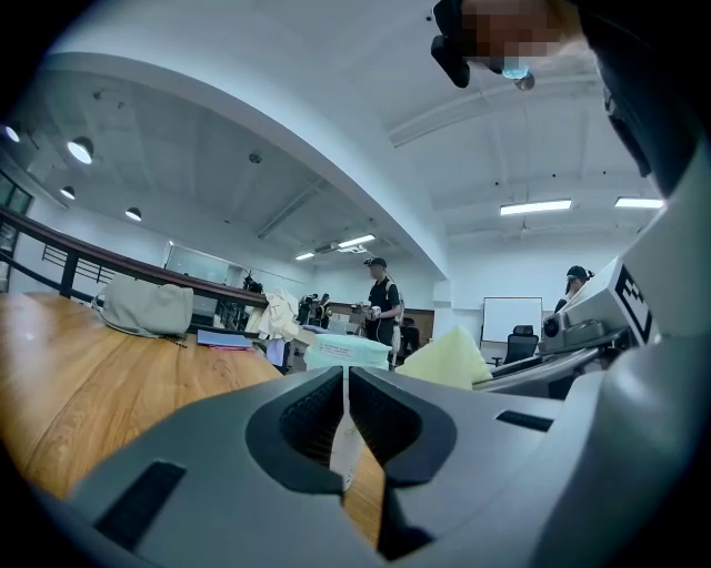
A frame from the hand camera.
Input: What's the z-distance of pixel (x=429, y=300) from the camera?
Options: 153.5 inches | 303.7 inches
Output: 153.5 inches
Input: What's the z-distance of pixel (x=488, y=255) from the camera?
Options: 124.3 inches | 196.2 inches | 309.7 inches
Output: 124.3 inches
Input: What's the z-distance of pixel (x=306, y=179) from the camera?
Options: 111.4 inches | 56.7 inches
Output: 111.4 inches
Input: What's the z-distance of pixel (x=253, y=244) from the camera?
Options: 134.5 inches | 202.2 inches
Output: 202.2 inches
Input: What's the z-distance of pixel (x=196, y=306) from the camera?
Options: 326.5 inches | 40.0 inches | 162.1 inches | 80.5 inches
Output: 162.1 inches
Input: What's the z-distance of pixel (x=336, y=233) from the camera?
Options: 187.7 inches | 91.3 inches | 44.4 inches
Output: 187.7 inches
